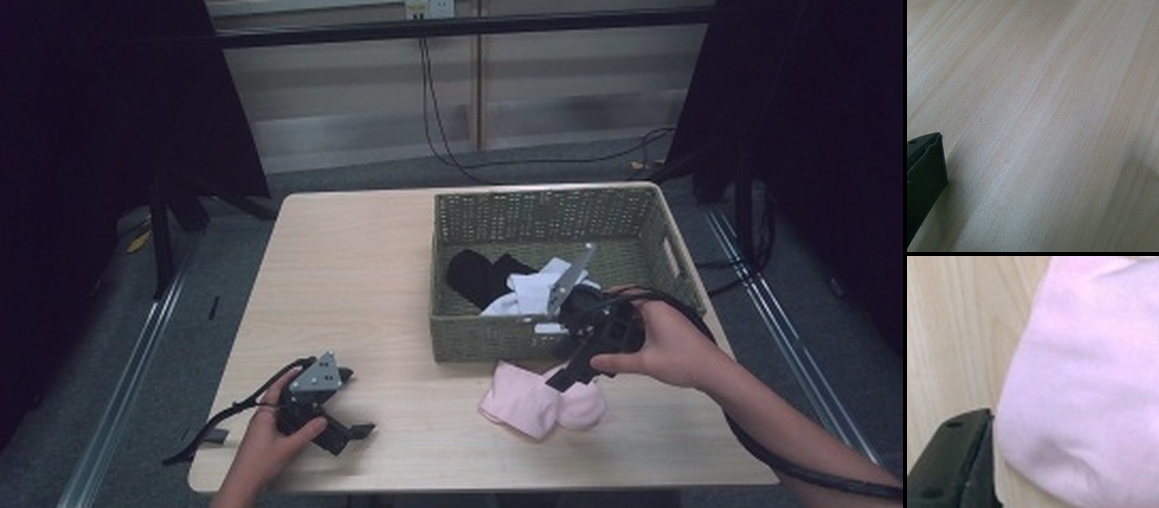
lens-to-pink sock at (1117, 407) distance: 182 mm.
farther of the spot at pixel (969, 307) and the spot at pixel (1155, 492): The spot at pixel (969, 307).
direct distance the spot at pixel (1024, 297)–the pink sock at (1117, 407): 76 mm.
camera range to the spot at pixel (1050, 452): 193 mm.
